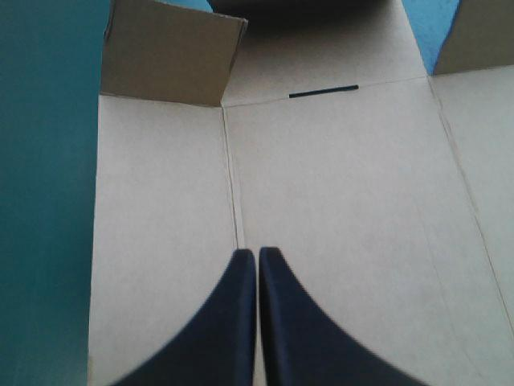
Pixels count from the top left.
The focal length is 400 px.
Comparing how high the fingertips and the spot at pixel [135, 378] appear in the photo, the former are higher.
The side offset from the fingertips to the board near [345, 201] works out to 73 mm right.
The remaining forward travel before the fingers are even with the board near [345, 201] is 186 mm.
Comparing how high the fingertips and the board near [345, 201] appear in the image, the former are lower.
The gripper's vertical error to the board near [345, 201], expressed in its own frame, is 61 mm down.
